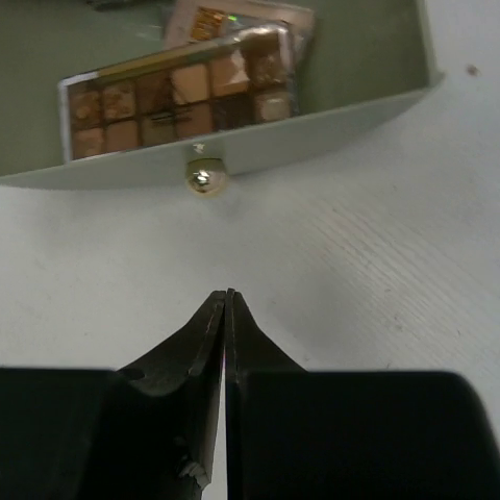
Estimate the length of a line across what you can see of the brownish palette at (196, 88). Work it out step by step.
Physical size ≈ 12.3 cm
Edge pixels: (63, 116), (292, 69)
Apparent size = sqrt((292 - 63)^2 + (116 - 69)^2) = 234 px
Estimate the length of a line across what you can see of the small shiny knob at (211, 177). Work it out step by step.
Physical size ≈ 2.1 cm
Edge pixels: (186, 177), (227, 177)
Apparent size = 227 - 186 = 41 px
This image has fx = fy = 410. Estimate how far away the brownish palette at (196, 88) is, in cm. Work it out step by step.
Depth = focal length * physical size / apparent size = 410 * 12.3 / 234 = 21.6 cm
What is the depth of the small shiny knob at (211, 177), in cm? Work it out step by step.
Depth = focal length * physical size / apparent size = 410 * 2.1 / 41 = 21.0 cm
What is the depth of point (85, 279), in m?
0.278
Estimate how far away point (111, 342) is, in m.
0.272
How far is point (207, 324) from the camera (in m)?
0.108
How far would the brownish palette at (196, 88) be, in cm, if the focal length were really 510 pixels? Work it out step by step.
Depth = focal length * physical size / apparent size = 510 * 12.3 / 234 = 26.8 cm
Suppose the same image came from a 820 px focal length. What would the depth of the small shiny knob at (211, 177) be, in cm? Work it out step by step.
Depth = focal length * physical size / apparent size = 820 * 2.1 / 41 = 42.0 cm
